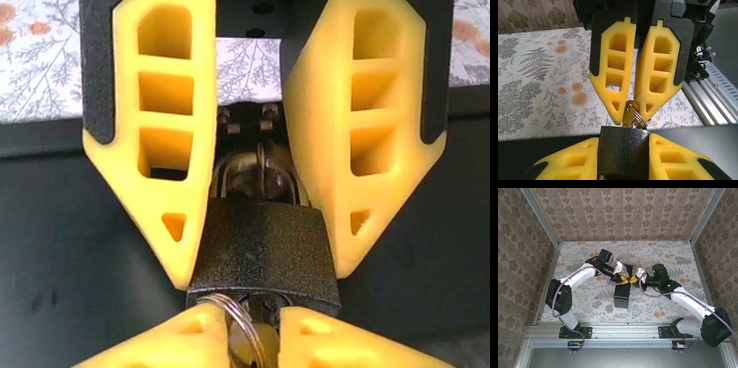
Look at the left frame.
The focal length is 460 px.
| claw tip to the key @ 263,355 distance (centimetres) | 0.8 |
